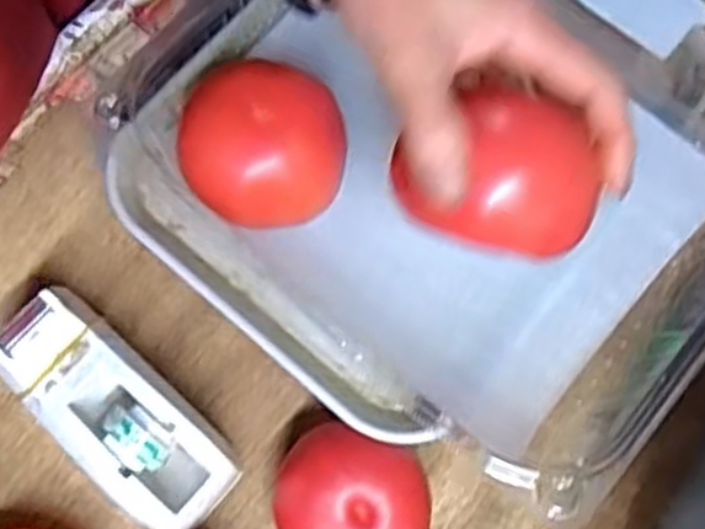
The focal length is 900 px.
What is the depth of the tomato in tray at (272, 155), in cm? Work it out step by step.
Opposite edges: (259, 58), (259, 230)
True size ≈ 8.1 cm
Size in the image = 230 − 58 = 172 px
Depth = focal length × true size / size in the image = 900 × 8.1 / 172 = 42.4 cm
